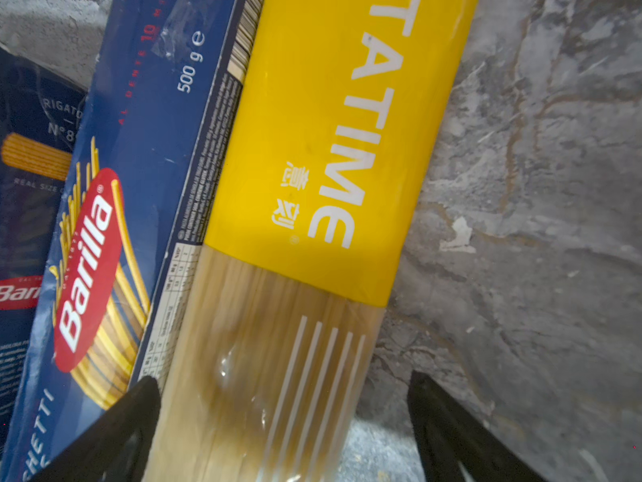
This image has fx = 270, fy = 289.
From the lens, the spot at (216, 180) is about 4.3 in away.
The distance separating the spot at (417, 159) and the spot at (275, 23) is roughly 2.9 in.
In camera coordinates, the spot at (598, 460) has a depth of 4.3 in.
